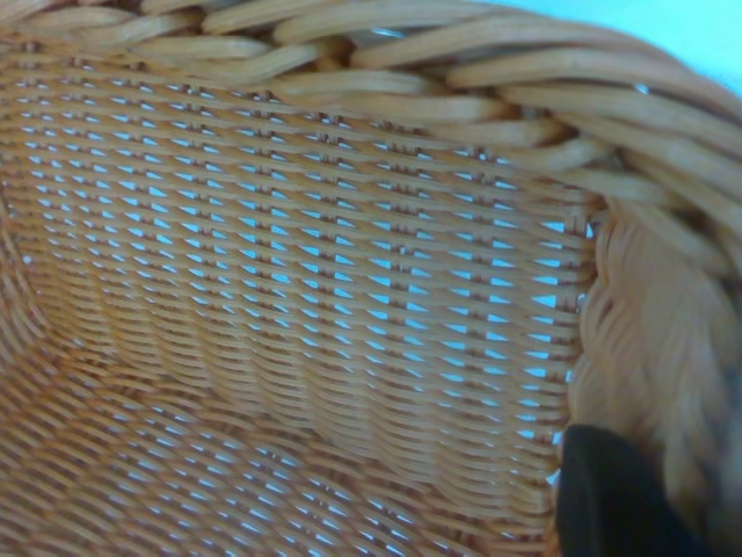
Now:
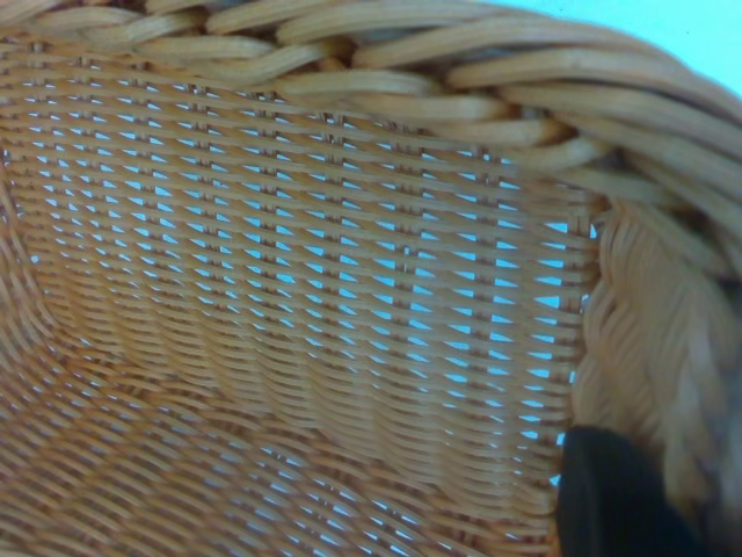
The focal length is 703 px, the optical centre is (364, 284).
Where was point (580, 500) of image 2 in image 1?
on the gripper
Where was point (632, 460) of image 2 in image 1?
on the gripper
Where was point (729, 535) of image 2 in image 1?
on the gripper
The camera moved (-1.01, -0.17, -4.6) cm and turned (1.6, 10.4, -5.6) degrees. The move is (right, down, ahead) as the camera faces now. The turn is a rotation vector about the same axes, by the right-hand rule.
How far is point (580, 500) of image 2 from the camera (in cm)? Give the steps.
Match in image 1: it moves with the camera, so can't triangulate
Estimated depth ≈ 11.0 cm
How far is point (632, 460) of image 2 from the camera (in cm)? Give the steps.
Match in image 1: it moves with the camera, so can't triangulate
Estimated depth ≈ 10.9 cm
